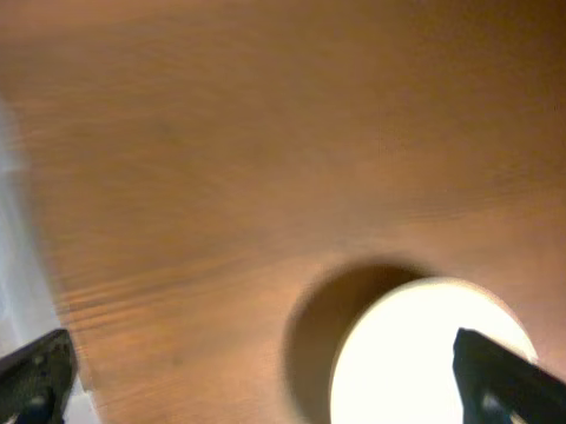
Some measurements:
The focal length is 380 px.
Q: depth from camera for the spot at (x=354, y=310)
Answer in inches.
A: Approx. 15.0 in.
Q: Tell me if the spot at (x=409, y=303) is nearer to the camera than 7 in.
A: No.
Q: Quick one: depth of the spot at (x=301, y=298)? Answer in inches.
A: Approx. 14.6 in.
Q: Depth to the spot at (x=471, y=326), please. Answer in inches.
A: Approx. 16.0 in.
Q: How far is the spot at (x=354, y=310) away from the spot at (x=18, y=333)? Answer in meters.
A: Approx. 0.305 m.
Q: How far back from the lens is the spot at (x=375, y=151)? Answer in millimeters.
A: Approx. 403 mm.
